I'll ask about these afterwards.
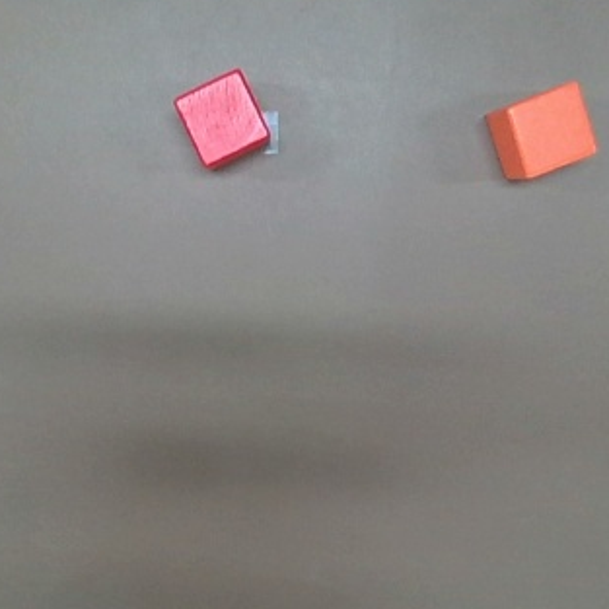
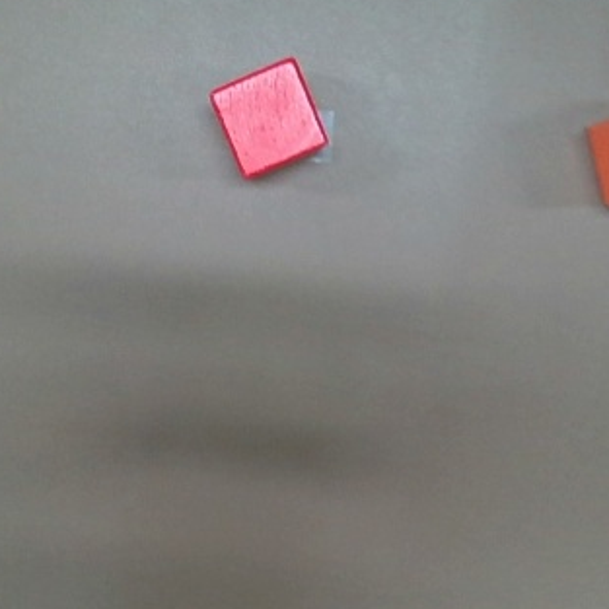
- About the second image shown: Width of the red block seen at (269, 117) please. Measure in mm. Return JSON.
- {"result_mm": 48}
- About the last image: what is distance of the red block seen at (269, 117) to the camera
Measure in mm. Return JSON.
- {"result_mm": 395}
